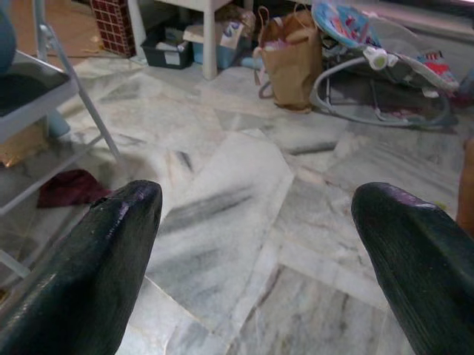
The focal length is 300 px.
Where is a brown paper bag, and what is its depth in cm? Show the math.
Position in the image: (293, 66)
Endpoints: (280, 19), (309, 110)
Span in the image = √((309 - 280)² + (110 - 19)²) = 96 px
Real span ≈ 39.3 cm
Depth = focal length × real span / span in the image = 300 × 39.3 / 96 = 122.8 cm
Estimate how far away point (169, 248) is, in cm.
85.9
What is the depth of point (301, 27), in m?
1.254
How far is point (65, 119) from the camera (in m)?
1.214
